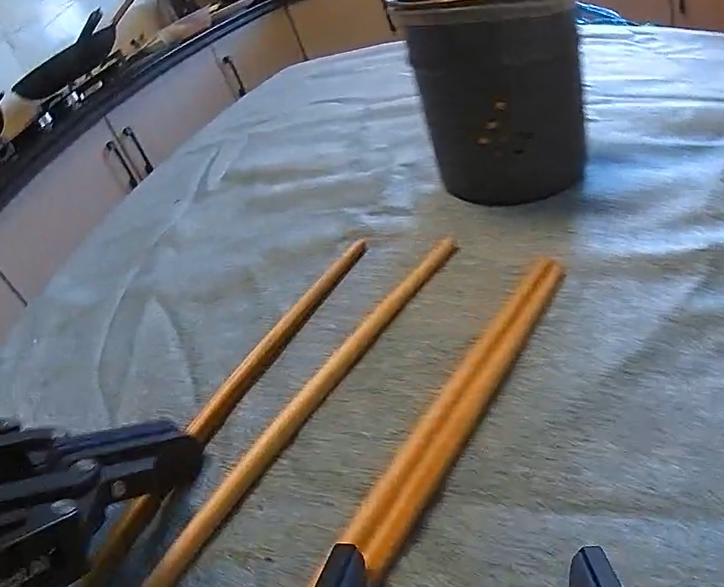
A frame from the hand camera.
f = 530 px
<question>What distance separates the dark perforated holder near <501, 88> from the surface at <153, 396>?</question>
<answer>Estimated: 19.4 centimetres.</answer>
<question>Does the dark perforated holder near <501, 88> appear deeper in the image than the surface at <127, 266>? Return a boolean.</question>
<answer>false</answer>
<question>What's the spatial distance between the surface at <322, 498> and the surface at <513, 572>?</question>
<answer>Estimated: 6.3 centimetres.</answer>
<question>What distance separates the surface at <153, 396> from the camera?</question>
<answer>The surface at <153, 396> sits about 22.0 centimetres away.</answer>
<question>depth from camera for the surface at <322, 498></question>
<answer>15.0 centimetres from the camera.</answer>
<question>Taking 30 centimetres as the threshold, is the surface at <513, 572> beyond it from the camera? Return a boolean.</question>
<answer>false</answer>
<question>what depth is the surface at <495, 481> at</question>
<answer>I'd say 13.4 centimetres.</answer>
